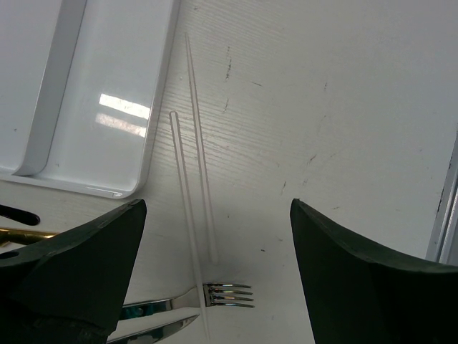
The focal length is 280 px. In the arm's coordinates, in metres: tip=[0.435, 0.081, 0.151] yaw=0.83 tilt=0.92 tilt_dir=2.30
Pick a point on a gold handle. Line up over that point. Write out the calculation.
Gold handle: at (23, 236)
Going straight down, the gripper lands at: (205, 196)
Gap right in the image ≈ -0.169 m
Gap up in the image ≈ -0.038 m
Image right, in the arm's axes = (cos(yaw), sin(yaw)) = (cos(0.83), sin(0.83)) = (0.675, 0.738)
Image up, in the arm's axes = (-sin(yaw), cos(yaw)) = (-0.738, 0.675)
Move = gap right × image right + gap up × image up = -0.169 × (0.675, 0.738) + (-0.038) × (-0.738, 0.675) = (-0.086, -0.150) m
Target = tip + move = (0.435, 0.081) + (-0.086, -0.150) = (0.349, -0.069) m
Distance to move = √((-0.086)² + (-0.150)²) = 0.173 m
Lined up to begin with (within 0.02 m)? 0.173 ≥ 0.02, so no
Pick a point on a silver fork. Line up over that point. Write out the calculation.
Silver fork: at (220, 294)
Going straight down, the gripper lands at: (205, 196)
Gap right in the image ≈ 0.017 m
Gap up in the image ≈ -0.101 m
Image right, in the arm's axes = (cos(yaw), sin(yaw)) = (cos(0.83), sin(0.83)) = (0.675, 0.738)
Image up, in the arm's axes = (-sin(yaw), cos(yaw)) = (-0.738, 0.675)
Move = gap right × image right + gap up × image up = 0.017 × (0.675, 0.738) + (-0.101) × (-0.738, 0.675) = (0.086, -0.056) m
Target = tip + move = (0.435, 0.081) + (0.086, -0.056) = (0.521, 0.025) m
Distance to move = √(0.086² + (-0.056)²) = 0.103 m
Lined up to begin with (within 0.02 m)? 0.103 ≥ 0.02, so no
